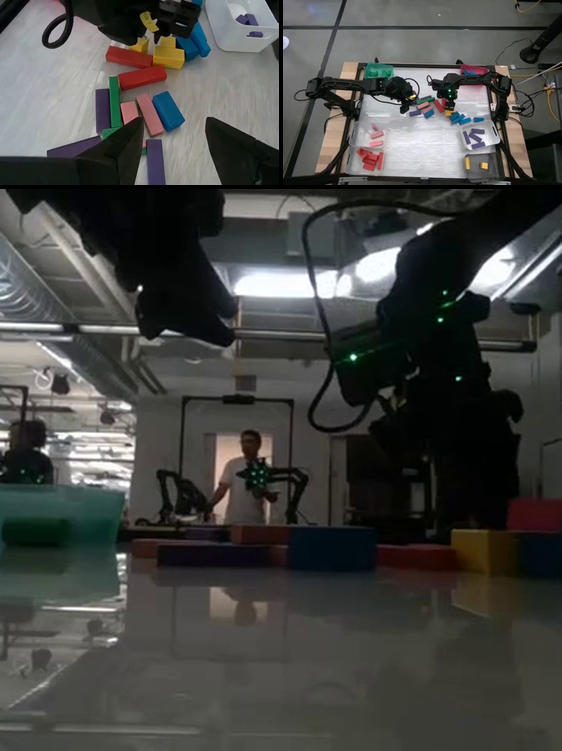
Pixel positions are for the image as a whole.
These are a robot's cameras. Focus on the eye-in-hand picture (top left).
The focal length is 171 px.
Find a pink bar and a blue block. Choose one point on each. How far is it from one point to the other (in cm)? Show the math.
Pink bar: at (150, 113), depth: about 28.9 cm
Blue block: at (168, 110), depth: about 28.5 cm
Gap across the image: about 3.1 cm
Depth gap = 28.9 - 28.5 = 0.4 cm
Distance = sqrt(gap across the image^2 + depth gap^2) = sqrt(3.1^2 + 0.4^2) = 3.1 cm
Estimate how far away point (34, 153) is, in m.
0.251
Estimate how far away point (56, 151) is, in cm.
24.0
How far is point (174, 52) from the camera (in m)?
0.338
